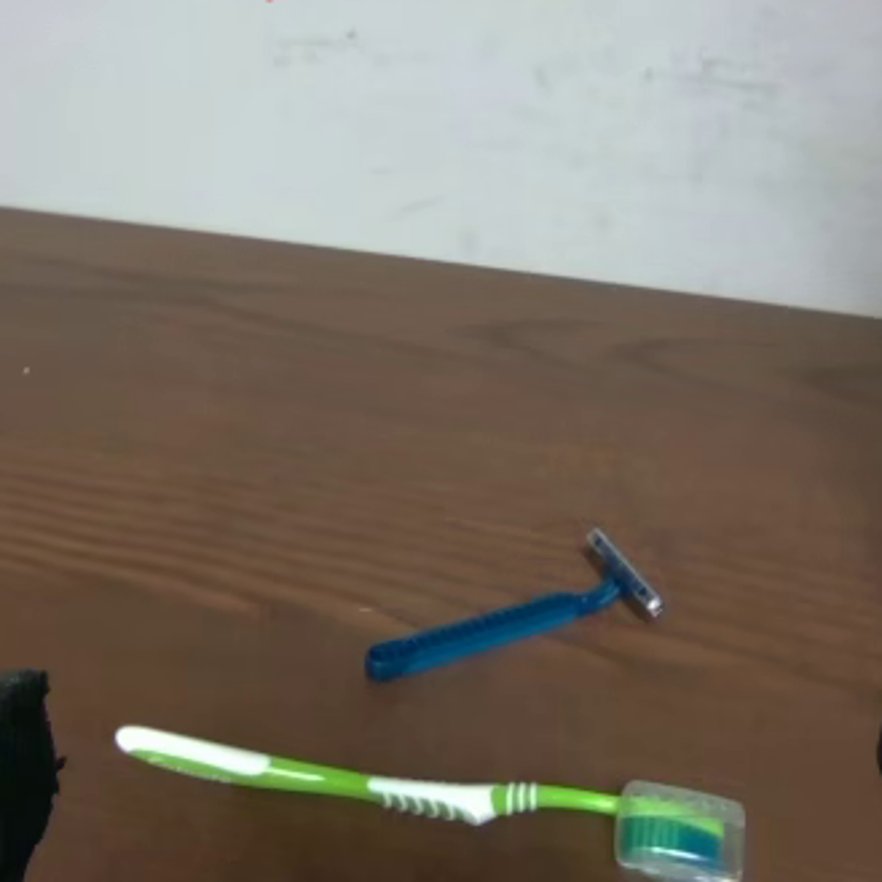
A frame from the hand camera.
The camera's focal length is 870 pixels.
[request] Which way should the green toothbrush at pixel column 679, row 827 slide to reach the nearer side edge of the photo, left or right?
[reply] Right
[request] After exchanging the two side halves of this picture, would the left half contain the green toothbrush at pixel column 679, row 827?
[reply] Yes
